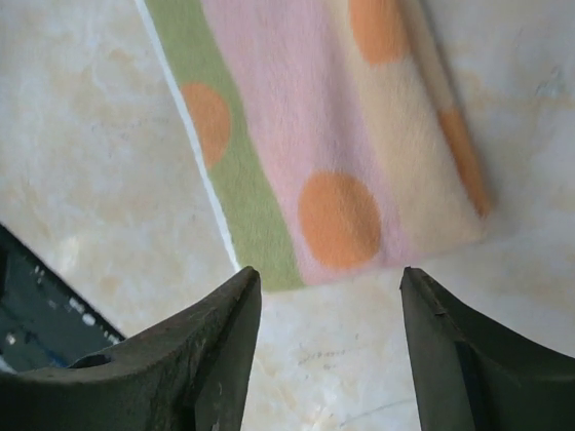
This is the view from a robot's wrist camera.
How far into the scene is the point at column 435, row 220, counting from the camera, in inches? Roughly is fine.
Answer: ~7 in
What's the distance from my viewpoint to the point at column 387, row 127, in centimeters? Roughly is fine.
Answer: ~19 cm
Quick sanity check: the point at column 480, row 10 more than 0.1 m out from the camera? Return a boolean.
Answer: true
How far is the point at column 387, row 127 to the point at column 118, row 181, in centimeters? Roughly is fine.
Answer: ~19 cm
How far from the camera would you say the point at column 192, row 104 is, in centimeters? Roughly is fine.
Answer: ~25 cm
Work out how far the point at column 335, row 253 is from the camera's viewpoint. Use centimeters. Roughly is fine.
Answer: ~22 cm
